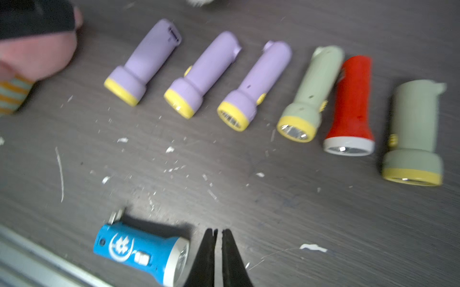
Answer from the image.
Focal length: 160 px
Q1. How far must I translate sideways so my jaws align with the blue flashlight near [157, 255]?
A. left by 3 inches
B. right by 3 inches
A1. A

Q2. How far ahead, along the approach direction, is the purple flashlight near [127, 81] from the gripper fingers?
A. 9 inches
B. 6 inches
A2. B

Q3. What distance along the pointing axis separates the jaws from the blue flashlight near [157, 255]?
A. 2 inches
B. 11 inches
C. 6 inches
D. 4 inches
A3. A

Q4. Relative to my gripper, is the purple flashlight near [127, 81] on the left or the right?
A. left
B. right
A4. A

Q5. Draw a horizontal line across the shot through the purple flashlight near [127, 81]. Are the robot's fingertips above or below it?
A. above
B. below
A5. B

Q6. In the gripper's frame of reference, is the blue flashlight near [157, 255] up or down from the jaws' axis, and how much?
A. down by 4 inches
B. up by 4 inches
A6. A

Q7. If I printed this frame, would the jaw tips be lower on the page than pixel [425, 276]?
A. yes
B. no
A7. B

